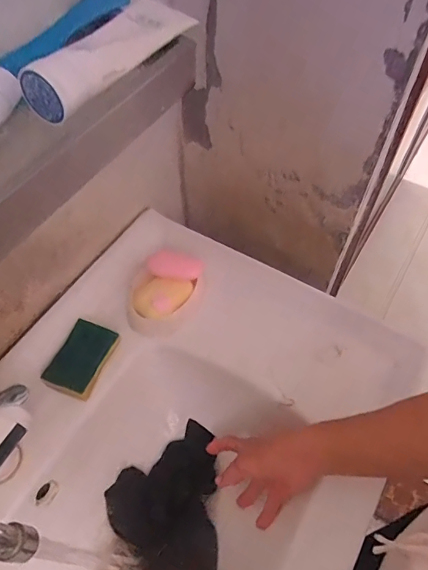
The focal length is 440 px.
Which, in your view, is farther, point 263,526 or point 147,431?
point 147,431

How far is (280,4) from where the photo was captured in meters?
0.47

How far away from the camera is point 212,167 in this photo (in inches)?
27.47

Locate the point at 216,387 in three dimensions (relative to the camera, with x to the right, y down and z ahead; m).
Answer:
(0.003, 0.152, 0.649)

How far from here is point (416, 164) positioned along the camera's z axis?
1805 millimetres

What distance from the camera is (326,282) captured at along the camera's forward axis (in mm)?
748

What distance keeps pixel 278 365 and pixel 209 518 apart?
0.765ft

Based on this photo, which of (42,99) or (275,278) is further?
(275,278)

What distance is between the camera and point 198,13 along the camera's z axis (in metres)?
0.52

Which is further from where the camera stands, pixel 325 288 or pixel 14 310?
pixel 325 288

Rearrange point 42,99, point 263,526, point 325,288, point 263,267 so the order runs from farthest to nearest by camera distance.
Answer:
1. point 325,288
2. point 263,267
3. point 263,526
4. point 42,99

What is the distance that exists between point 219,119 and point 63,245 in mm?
273

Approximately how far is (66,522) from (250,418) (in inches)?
11.07

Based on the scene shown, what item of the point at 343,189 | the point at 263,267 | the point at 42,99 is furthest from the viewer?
the point at 263,267

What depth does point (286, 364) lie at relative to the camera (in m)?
0.66

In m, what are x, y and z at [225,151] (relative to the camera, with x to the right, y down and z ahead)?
(0.018, -0.195, 0.660)

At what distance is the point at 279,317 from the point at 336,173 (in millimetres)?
217

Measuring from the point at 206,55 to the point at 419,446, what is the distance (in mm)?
498

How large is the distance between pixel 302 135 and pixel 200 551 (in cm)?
55.4

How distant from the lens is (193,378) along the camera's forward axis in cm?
64.3

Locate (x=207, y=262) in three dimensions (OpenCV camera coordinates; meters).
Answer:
(-0.009, -0.034, 0.680)

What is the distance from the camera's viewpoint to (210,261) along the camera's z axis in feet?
2.23

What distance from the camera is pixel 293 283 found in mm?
637
